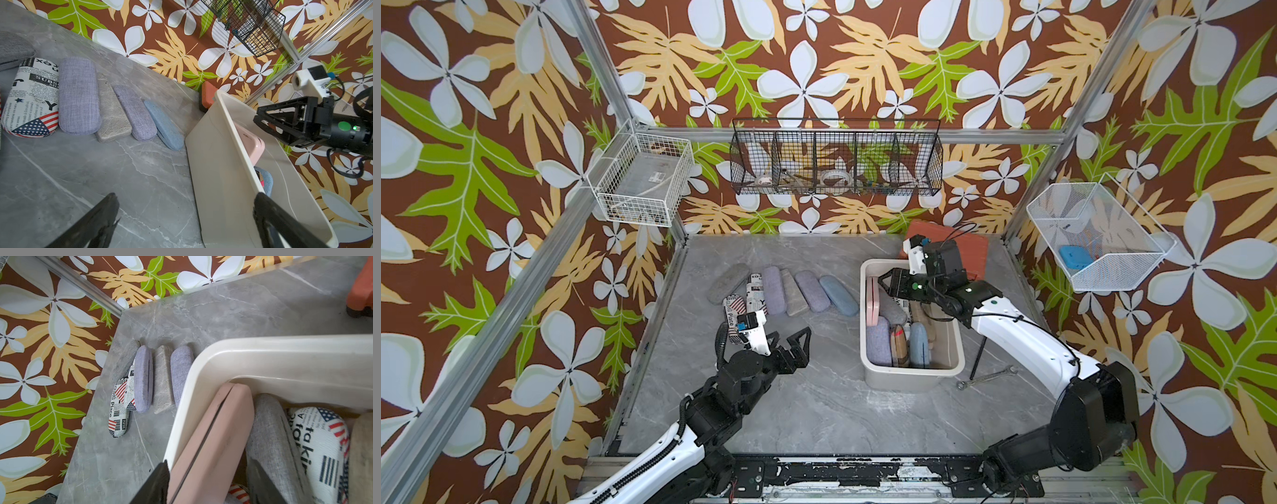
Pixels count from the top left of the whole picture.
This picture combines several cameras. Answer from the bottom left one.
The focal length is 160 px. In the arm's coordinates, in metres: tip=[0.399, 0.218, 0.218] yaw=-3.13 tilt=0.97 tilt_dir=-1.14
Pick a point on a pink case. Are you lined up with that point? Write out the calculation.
Pink case: at (209, 448)
Going straight down, the gripper lands at: (267, 458)
Error right in the image ≈ -0.021 m
Error up in the image ≈ 0.012 m
Image right, in the arm's axes = (cos(yaw), sin(yaw)) = (cos(-3.13), sin(-3.13)) = (-1.000, -0.012)
Image up, in the arm's axes = (-sin(yaw), cos(yaw)) = (0.012, -1.000)
Move = error right · image right + error up · image up = -0.021 · (-1.000, -0.012) + 0.012 · (0.012, -1.000) = (0.021, -0.012) m
Target = tip + move = (0.399, 0.218) + (0.021, -0.012) = (0.420, 0.206) m
Length of the move = √(0.021² + (-0.012)²) = 0.024 m
Lined up (within 0.02 m)? 0.024 ≥ 0.02, so no
